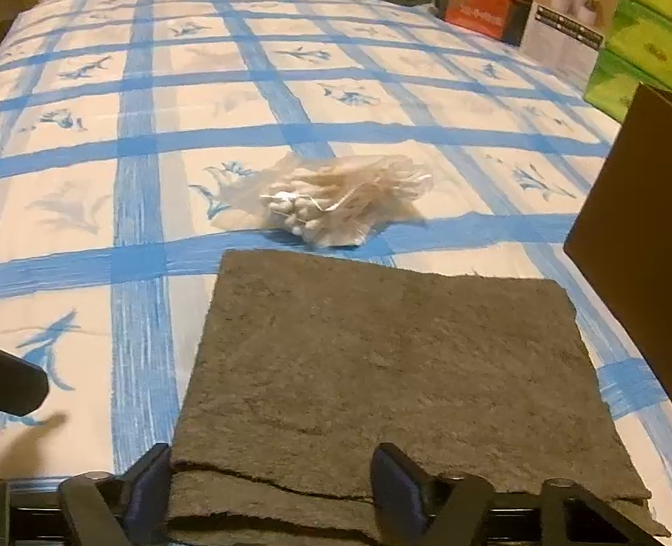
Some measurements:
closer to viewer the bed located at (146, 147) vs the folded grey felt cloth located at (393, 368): the folded grey felt cloth
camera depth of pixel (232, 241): 9.3 inches
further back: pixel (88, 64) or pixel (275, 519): pixel (88, 64)
